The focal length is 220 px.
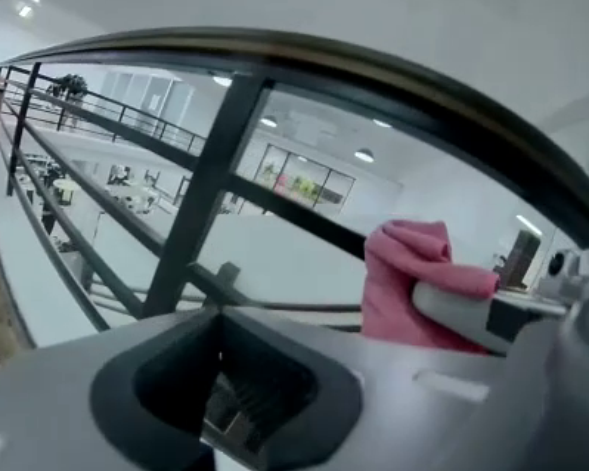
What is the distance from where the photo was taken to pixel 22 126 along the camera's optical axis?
48.7 centimetres

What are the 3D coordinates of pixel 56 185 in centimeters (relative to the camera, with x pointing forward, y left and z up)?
(388.7, 668.7, 126.5)

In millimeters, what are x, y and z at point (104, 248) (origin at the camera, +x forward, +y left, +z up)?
(2152, 2358, -256)

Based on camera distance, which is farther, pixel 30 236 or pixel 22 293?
pixel 30 236

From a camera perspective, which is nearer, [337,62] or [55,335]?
[337,62]

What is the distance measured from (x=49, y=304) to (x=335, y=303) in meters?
1.656

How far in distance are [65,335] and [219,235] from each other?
1.432 meters

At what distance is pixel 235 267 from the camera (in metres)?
1.772

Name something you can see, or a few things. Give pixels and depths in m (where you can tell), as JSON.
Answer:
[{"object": "handrail", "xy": [341, 64], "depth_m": 0.235}, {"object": "cloth", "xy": [406, 278]}]

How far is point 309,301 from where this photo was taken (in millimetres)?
1721

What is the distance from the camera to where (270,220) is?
1.720 meters

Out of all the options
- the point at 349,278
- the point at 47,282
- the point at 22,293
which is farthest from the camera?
the point at 349,278

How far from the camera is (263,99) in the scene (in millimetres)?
290

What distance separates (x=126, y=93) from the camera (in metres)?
4.608

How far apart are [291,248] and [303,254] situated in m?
0.097

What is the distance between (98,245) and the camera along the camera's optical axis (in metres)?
2.174

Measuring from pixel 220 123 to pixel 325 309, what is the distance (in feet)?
5.212

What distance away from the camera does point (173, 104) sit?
14.611 ft
